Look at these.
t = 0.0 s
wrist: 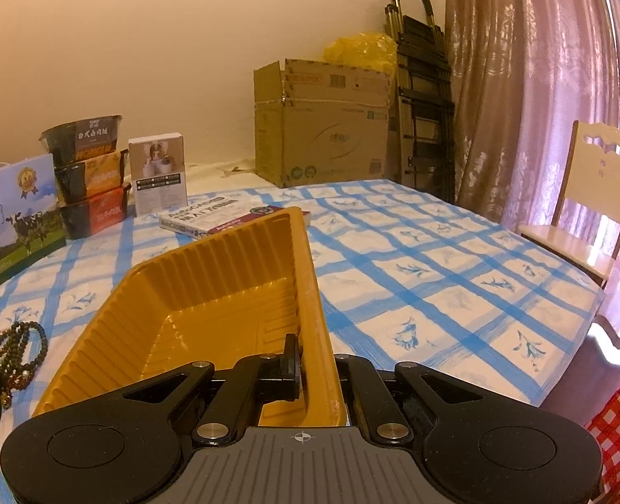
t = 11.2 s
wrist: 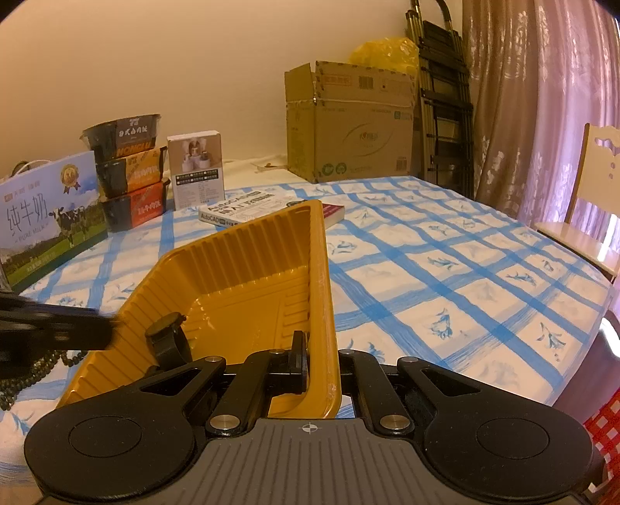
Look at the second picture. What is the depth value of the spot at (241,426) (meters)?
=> 0.055
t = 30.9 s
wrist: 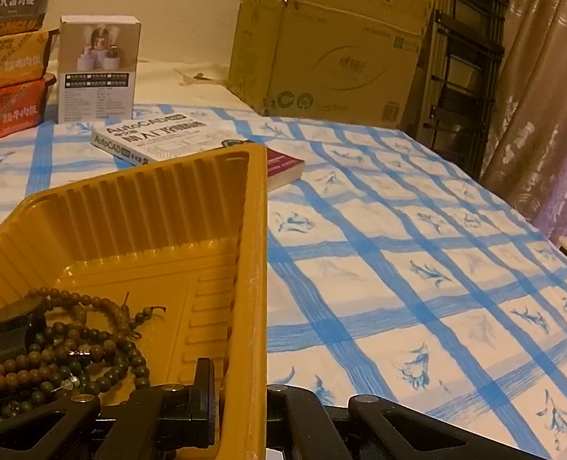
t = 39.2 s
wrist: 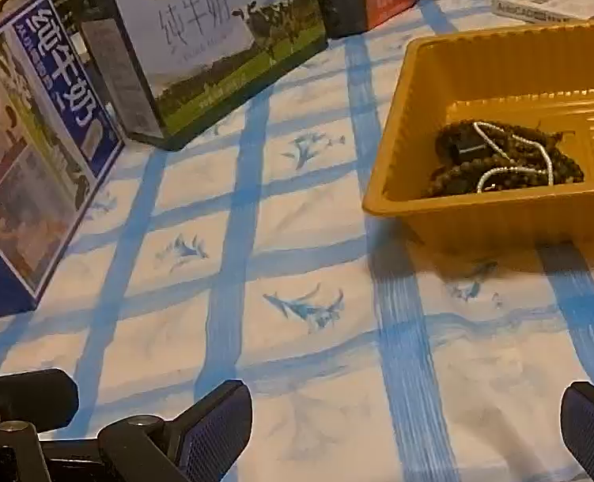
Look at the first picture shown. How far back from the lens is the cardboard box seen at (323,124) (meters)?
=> 0.889
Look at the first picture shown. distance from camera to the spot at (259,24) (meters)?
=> 1.089
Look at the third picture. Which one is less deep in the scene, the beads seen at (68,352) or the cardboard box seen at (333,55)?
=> beads
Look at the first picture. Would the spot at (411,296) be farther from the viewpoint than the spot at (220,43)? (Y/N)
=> N
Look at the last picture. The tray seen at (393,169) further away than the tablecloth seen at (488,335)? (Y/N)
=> Y
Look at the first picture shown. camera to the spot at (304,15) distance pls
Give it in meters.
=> 1.151
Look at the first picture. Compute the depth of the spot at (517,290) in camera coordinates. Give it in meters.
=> 0.409
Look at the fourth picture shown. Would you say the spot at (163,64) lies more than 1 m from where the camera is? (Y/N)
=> N
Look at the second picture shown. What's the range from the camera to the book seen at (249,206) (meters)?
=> 0.612
